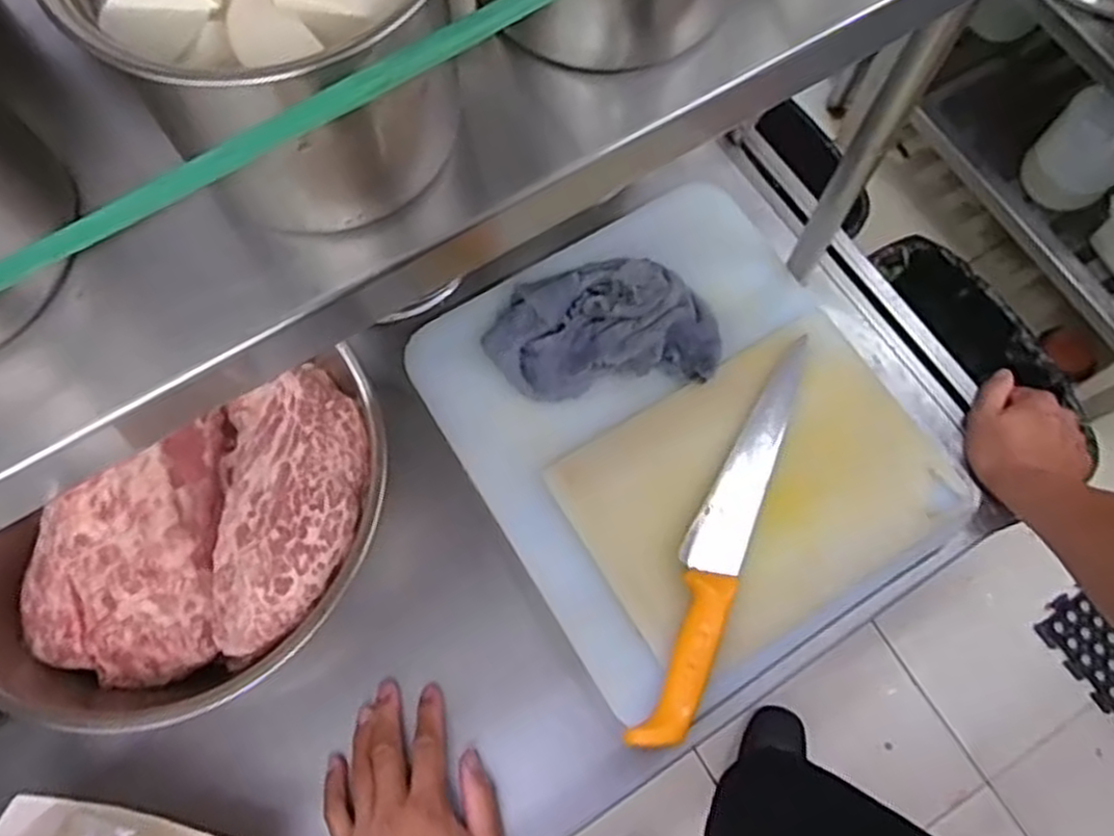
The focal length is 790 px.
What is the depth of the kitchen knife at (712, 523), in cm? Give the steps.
Edges: (790, 346), (666, 746)
Actual span across the line of sight ≈ 33.3 cm
Span in pixels = √((790 − 666)² + (746 − 346)²) = 419 px
Depth = focal length × actual span / span in pixels = 790 × 33.3 / 419 = 62.8 cm
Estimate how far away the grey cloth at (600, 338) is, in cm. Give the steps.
Edges: (481, 344), (712, 312)
Actual span across the line of sight ≈ 19.9 cm
Span in pixels = √((712 − 481)² + (344 − 312)²) = 233 px
Depth = focal length × actual span / span in pixels = 790 × 19.9 / 233 = 67.5 cm
